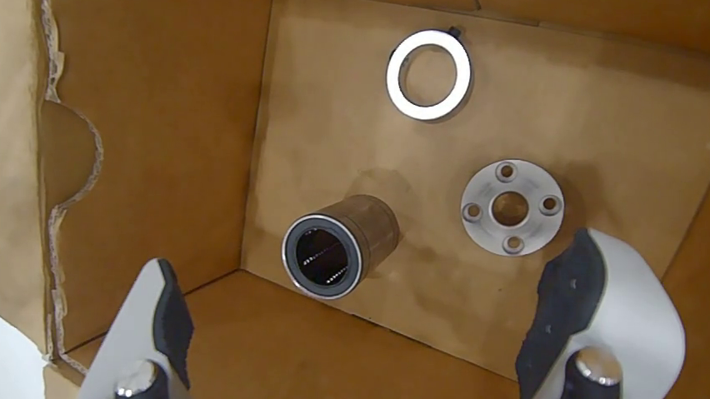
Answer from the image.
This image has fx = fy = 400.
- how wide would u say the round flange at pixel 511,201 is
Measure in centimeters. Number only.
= 6
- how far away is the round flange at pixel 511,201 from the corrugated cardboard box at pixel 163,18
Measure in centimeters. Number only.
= 21
